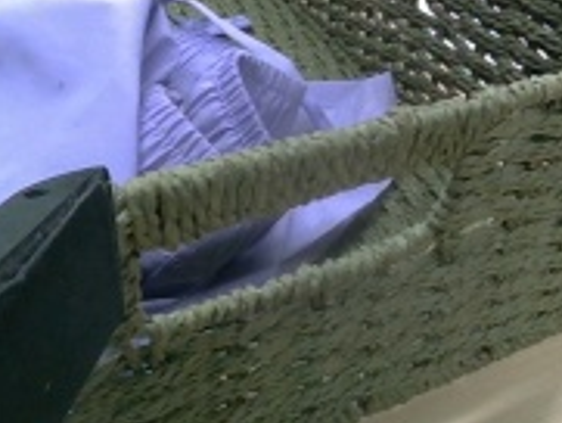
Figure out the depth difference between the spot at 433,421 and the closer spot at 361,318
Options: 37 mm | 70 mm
37 mm
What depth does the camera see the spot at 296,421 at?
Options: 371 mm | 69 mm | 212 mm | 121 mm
212 mm
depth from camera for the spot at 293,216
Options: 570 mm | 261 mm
261 mm
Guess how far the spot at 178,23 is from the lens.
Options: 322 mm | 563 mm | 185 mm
322 mm
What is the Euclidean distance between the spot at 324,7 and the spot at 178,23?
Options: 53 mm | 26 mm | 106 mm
106 mm
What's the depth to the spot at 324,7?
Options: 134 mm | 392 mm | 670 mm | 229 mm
392 mm
